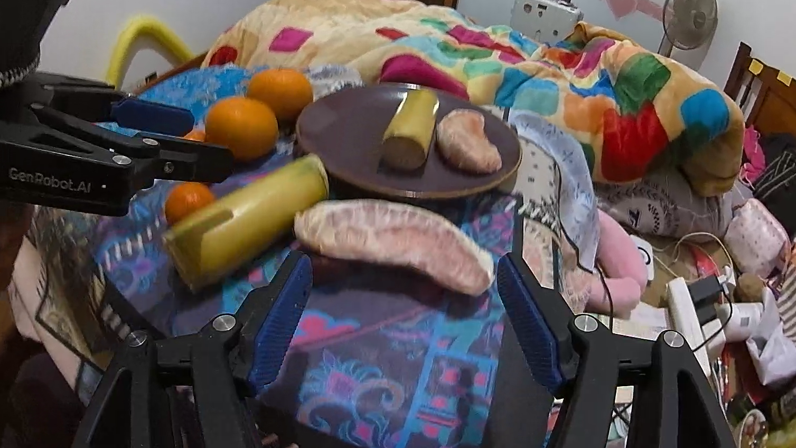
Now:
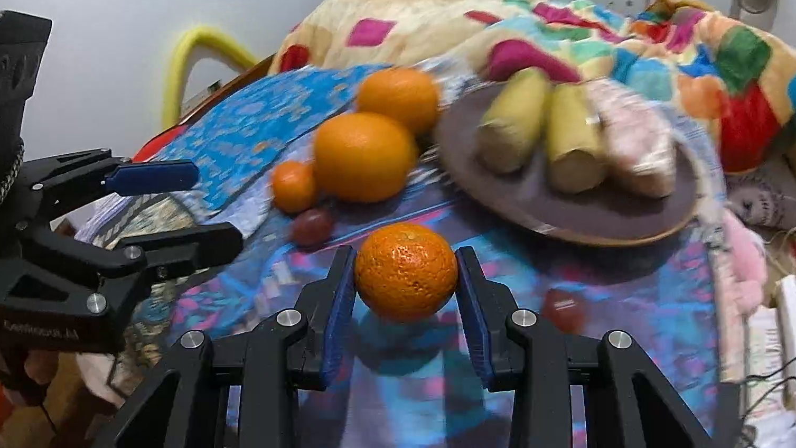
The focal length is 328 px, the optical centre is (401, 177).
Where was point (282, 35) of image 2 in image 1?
[216, 35]
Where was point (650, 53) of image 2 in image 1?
[545, 74]
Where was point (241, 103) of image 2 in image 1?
[168, 90]
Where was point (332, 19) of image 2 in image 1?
[261, 25]
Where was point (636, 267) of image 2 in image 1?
hidden
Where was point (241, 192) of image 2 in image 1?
hidden
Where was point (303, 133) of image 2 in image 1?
hidden
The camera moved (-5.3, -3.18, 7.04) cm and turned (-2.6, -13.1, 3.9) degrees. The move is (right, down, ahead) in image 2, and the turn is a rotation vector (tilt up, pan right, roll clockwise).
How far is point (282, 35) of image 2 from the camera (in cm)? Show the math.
In image 1: (216, 35)
Lens distortion: too large to triangulate
Depth: about 147.5 cm
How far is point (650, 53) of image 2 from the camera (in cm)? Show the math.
In image 1: (545, 74)
Lens distortion: too large to triangulate
Depth: about 44.6 cm
